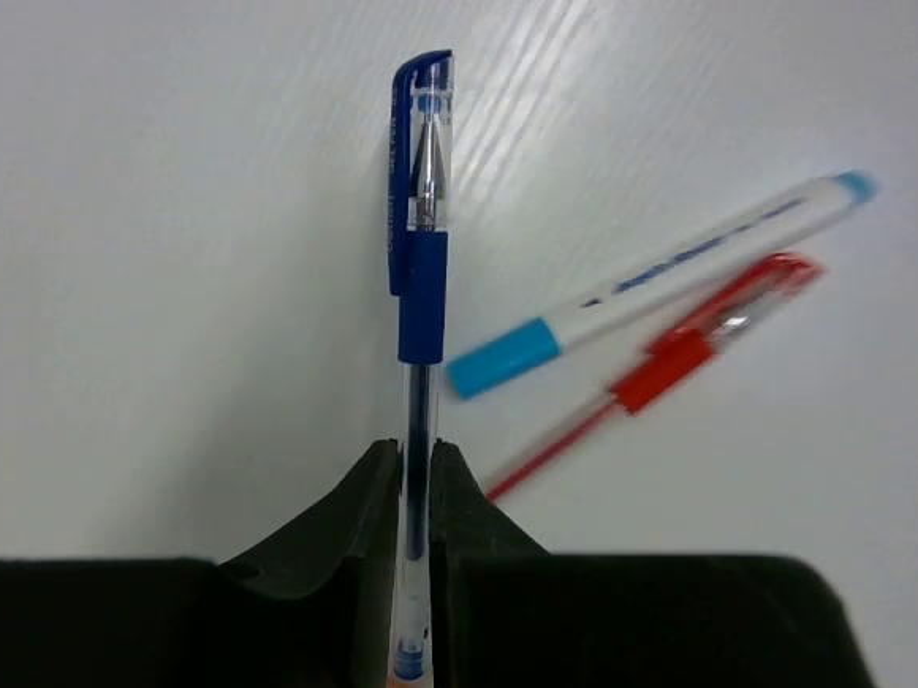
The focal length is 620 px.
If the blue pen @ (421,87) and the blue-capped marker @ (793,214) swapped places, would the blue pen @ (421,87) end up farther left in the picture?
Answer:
No.
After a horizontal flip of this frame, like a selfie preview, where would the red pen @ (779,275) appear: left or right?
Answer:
Left.
